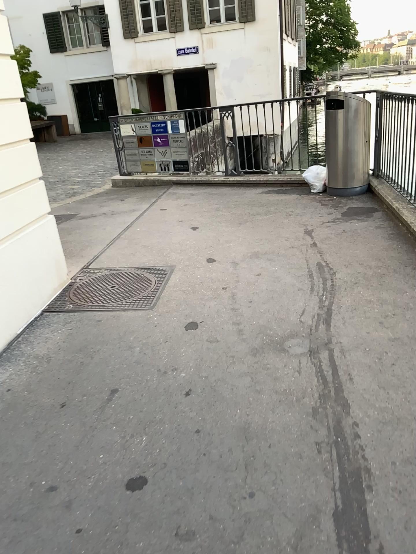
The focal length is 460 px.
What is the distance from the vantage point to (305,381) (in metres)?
2.25

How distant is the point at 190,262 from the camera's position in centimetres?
394

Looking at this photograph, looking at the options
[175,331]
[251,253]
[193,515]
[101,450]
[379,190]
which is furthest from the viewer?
[379,190]

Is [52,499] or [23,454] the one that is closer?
[52,499]

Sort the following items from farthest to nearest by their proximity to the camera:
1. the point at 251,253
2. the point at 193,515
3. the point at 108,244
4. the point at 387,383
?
the point at 108,244 → the point at 251,253 → the point at 387,383 → the point at 193,515

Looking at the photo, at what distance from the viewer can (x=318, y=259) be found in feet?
12.1

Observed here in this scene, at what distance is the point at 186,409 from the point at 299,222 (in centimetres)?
298

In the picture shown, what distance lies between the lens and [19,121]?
10.3ft

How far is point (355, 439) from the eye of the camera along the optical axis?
1.86 m

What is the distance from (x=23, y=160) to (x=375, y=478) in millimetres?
2851

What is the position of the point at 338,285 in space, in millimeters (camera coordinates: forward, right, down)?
(3182, 891, 71)

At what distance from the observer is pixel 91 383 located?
2402mm

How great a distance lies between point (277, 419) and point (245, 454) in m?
0.24

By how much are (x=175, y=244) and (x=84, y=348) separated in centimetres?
187

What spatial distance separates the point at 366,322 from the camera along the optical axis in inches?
106

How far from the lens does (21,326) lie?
305cm

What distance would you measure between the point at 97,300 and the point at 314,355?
1.68 metres

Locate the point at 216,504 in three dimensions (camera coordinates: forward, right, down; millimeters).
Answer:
(1643, 28, 816)

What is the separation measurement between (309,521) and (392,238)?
299cm

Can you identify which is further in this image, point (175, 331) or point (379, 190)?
point (379, 190)

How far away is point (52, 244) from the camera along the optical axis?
3.51 m

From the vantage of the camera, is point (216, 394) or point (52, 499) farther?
point (216, 394)

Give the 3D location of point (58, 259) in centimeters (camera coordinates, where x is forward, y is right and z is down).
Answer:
(359, -117, -12)
